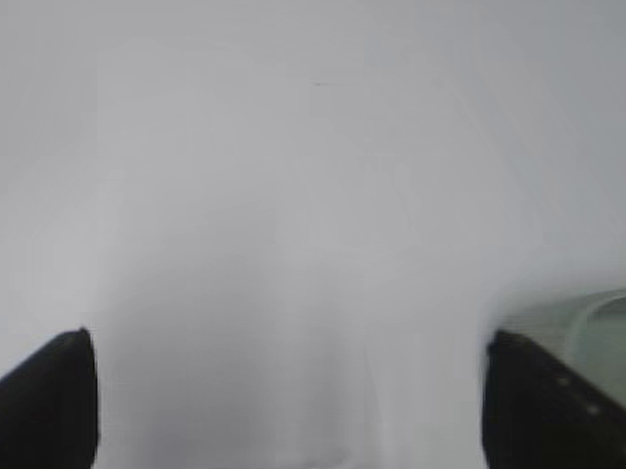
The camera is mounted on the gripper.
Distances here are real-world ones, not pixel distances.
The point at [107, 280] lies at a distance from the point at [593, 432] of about 281 mm.
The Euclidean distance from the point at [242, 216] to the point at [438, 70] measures 143 mm.
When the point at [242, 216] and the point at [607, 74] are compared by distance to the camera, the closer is the point at [242, 216].
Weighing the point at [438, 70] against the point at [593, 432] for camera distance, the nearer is the point at [593, 432].
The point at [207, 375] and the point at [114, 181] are 107 mm apart.
